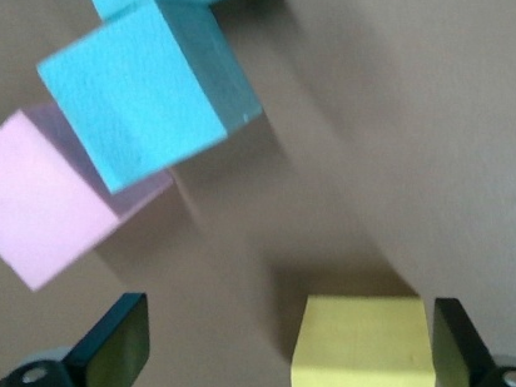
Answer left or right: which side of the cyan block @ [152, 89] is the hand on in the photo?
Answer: right
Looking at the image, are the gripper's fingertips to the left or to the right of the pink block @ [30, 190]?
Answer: right
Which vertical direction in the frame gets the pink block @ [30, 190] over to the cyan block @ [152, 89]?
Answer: up
